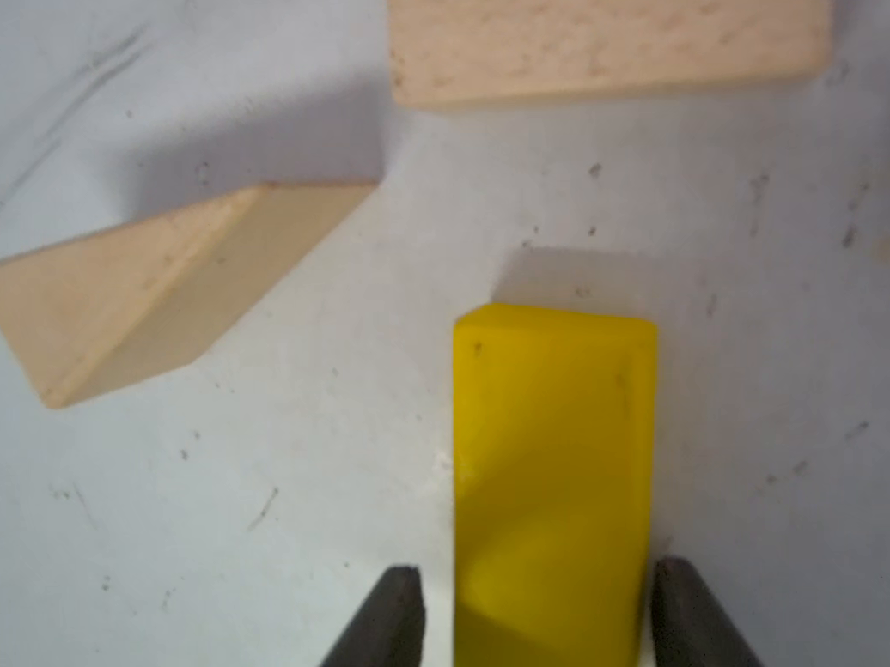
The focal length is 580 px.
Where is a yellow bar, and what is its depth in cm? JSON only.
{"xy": [556, 375], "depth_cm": 8.3}
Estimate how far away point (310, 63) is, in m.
0.106
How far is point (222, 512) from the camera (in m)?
0.127
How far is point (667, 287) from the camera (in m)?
0.092
